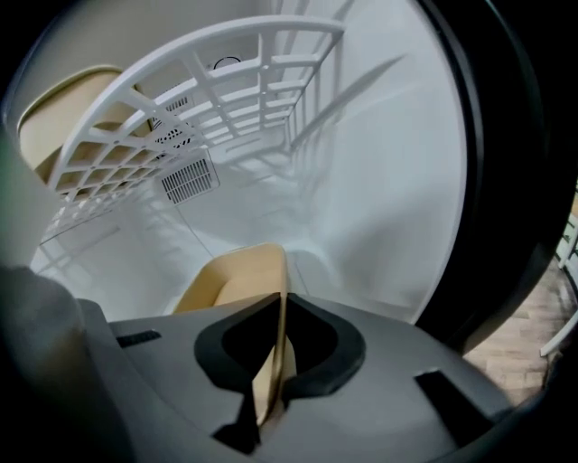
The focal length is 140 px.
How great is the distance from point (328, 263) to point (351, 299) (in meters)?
0.062

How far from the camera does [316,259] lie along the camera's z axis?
209 millimetres

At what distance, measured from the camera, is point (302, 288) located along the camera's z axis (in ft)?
0.574

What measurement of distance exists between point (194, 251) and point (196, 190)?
116mm

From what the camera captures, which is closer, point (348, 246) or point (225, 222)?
point (348, 246)

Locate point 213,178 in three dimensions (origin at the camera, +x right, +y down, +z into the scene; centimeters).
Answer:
(-11.9, -7.9, 19.8)

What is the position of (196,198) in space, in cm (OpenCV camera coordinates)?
(-15.3, -4.9, 20.3)

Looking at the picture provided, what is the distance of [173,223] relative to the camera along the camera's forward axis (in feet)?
0.677

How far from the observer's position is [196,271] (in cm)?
24.1

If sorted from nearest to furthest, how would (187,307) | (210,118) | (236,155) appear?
(210,118) → (187,307) → (236,155)

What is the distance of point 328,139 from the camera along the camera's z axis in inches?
3.57

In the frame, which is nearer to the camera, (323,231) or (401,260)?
(401,260)

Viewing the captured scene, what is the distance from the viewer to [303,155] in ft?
0.480

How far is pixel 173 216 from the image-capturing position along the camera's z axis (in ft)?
0.665

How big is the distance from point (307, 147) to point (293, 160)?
0.061m

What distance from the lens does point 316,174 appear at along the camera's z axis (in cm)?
13.4

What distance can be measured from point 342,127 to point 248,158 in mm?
165
